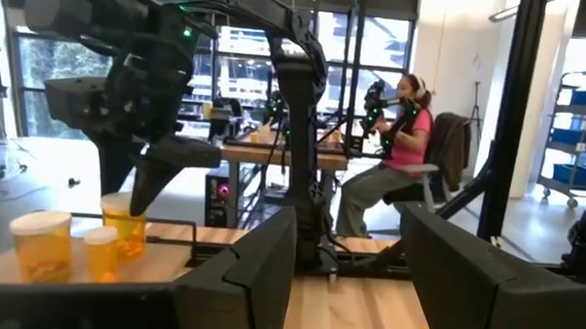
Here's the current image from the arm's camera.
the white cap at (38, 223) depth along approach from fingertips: 6.6 inches
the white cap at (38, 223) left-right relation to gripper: left
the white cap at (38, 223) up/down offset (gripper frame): 4.0 inches down
